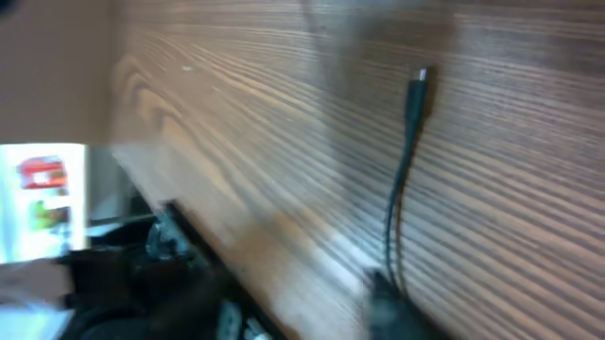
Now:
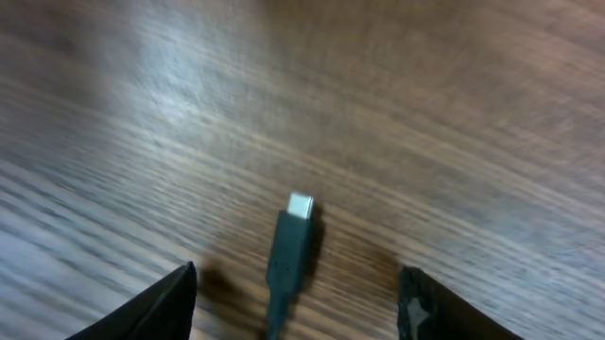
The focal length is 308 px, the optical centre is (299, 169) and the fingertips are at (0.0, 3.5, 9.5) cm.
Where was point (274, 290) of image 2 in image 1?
[405, 120]
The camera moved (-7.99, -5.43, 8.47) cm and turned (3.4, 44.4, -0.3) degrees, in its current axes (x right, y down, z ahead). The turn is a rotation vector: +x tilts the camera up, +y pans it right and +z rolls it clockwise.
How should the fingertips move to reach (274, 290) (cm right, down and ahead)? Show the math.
In image 1: (405, 120)
Lens distortion: small
With the camera's turn undone = (405, 120) rotated by (-3.4, -44.4, 0.3) degrees = (153, 138)
Shift in y = 138 − 290 = -152 px
Pixels from centre = 138 − 169 = -31 px
Depth = (focal length × move down − pixels from centre × move ahead) / shift = (308 × (-5.43) − (-31) × 8.47) / (-152) = (-1672.44 − (-262.57)) / (-152) = -1409.87 / (-152) = 9.3 cm
Right of the camera = (x − centre x) × depth / focal length = (274 − 299) × 9.3 / 308 = -0.8 cm
Down from the camera = (y − centre y) × depth / focal length = (290 − 169) × 9.3 / 308 = 3.7 cm
From the fingertips = (right, down, depth) − fingertips = (-0.8, 3.7, 9.3) − (0.0, 3.5, 9.5) = (-0.8, 0.2, -0.2) cm
Would closing now pinch that exact spot? yes
